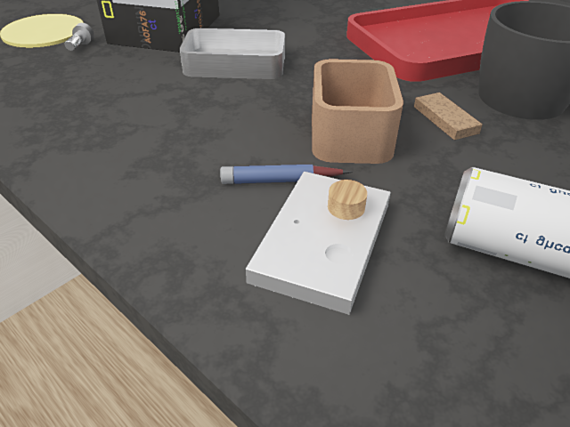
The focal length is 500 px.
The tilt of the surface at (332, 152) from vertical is 0 degrees.
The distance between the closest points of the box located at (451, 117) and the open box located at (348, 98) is 3 cm.
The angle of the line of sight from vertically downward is 48 degrees.
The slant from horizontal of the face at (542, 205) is 24 degrees.
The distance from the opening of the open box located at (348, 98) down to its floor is 4 cm.
